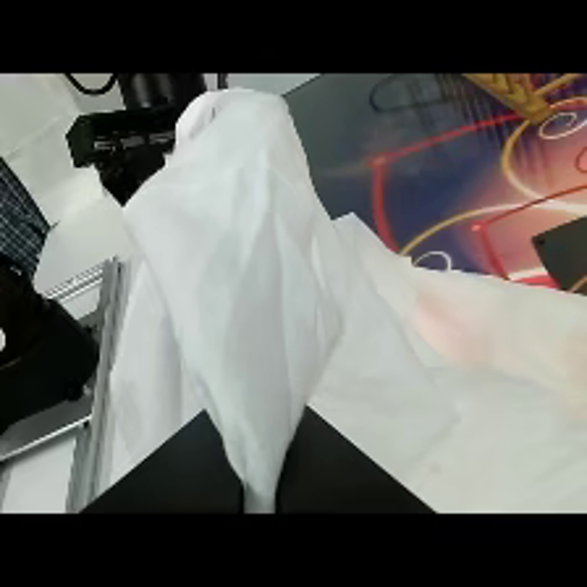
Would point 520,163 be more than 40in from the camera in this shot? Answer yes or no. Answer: no
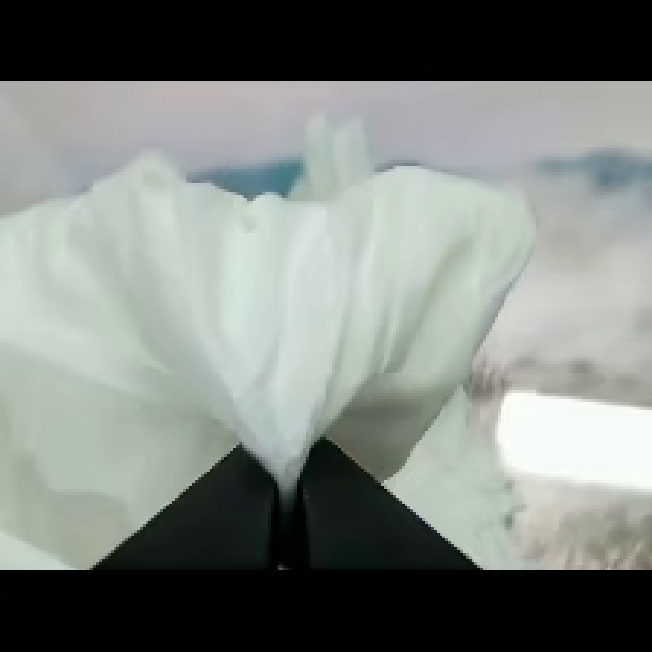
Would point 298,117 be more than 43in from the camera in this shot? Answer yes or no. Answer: no
